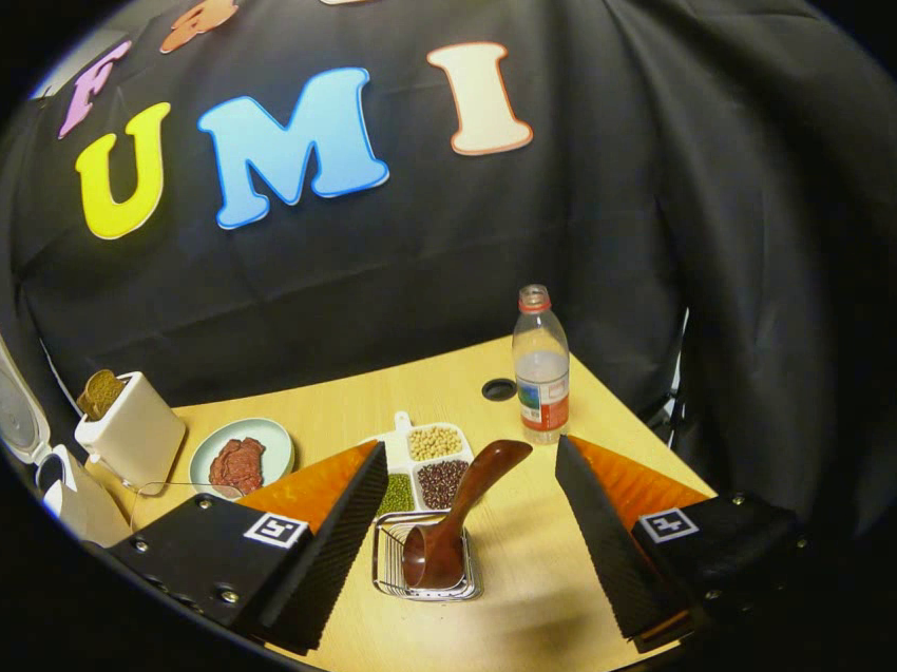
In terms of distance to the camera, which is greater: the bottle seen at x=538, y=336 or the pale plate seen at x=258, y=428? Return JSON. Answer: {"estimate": "pale plate"}
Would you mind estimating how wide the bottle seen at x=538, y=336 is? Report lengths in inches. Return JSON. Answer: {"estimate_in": 2.1}
